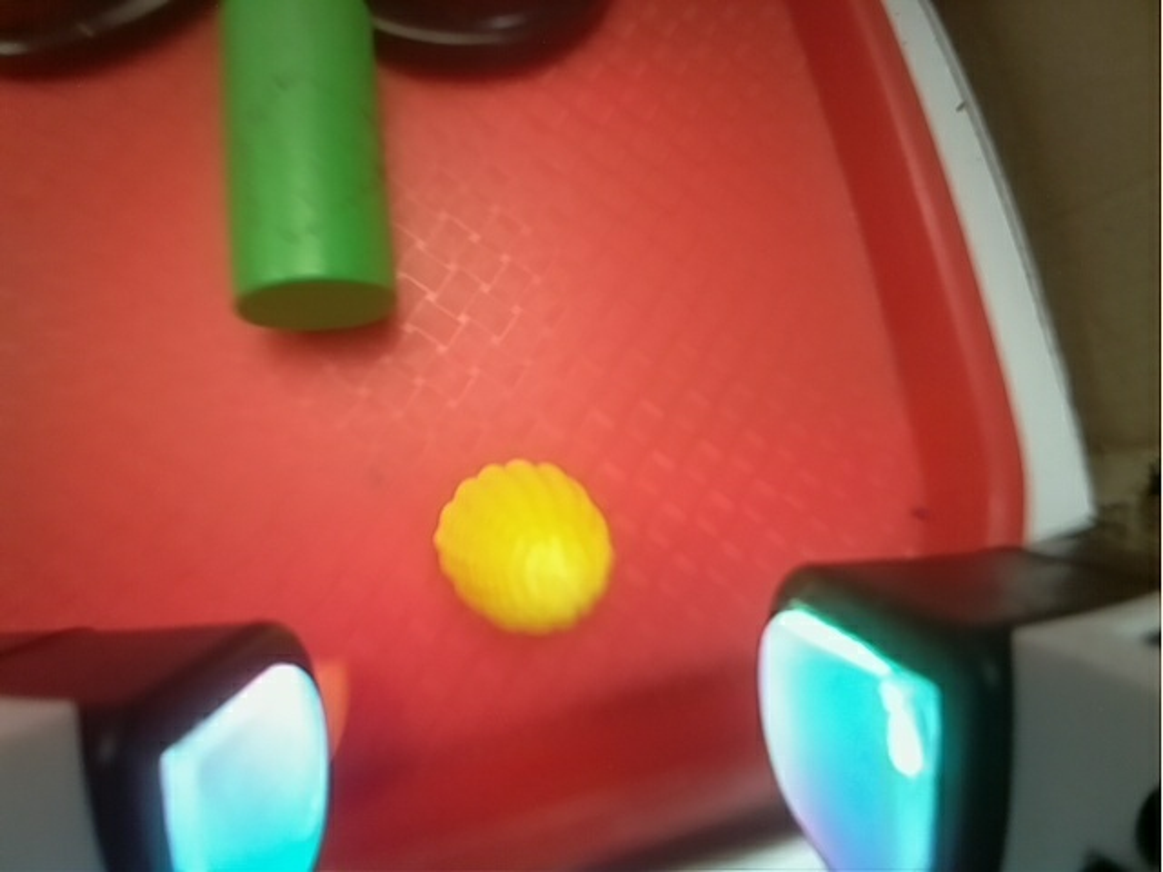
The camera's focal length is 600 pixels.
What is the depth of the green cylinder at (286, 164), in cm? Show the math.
Actual size ≈ 2.8 cm
Edge pixels: (225, 168), (385, 159)
Size in pixels = √((385 - 225)² + (168 - 159)²) = 160 px
Distance = focal length · actual size / size in pixels = 600 · 2.8 / 160 = 10.5 cm
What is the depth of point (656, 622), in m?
0.13
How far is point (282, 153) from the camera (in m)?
0.10
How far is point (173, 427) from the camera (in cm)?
11.5
